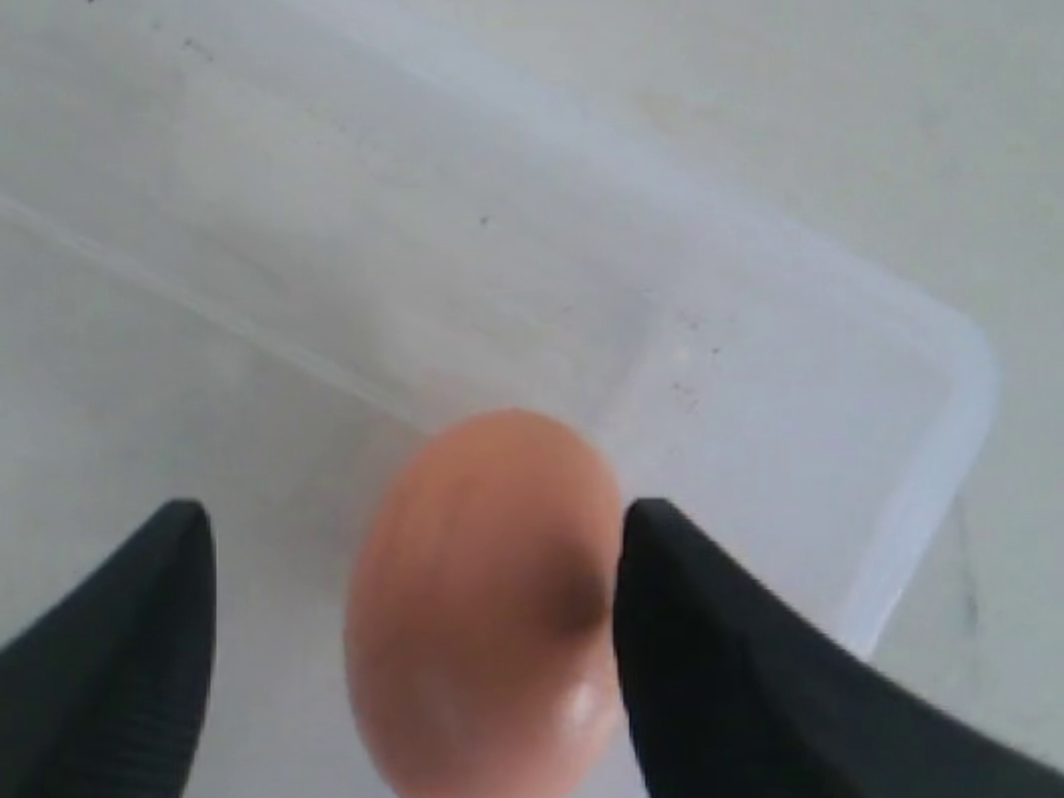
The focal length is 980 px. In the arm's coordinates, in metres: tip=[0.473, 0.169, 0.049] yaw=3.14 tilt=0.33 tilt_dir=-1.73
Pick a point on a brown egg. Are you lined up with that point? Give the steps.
Brown egg: pixel (483, 698)
Going straight down, the gripper lands at: (416, 553)
Error right in the picture ≈ 0.008 m
Error up in the picture ≈ -0.017 m
Picture right, in the arm's axes = (cos(yaw), sin(yaw)) = (cos(3.14), sin(3.14)) = (-1.000, 0.002)
Picture up, in the arm's axes = (-sin(yaw), cos(yaw)) = (-0.002, -1.000)
Move = error right · picture right + error up · picture up = 0.008 · (-1.000, 0.002) + (-0.017) · (-0.002, -1.000) = (-0.008, 0.017) m
Target = tip + move = (0.473, 0.169) + (-0.008, 0.017) = (0.465, 0.186) m
Distance to move = √((-0.008)² + 0.017²) = 0.019 m
Lined up (within 0.02 m)? 0.019 < 0.02, so yes
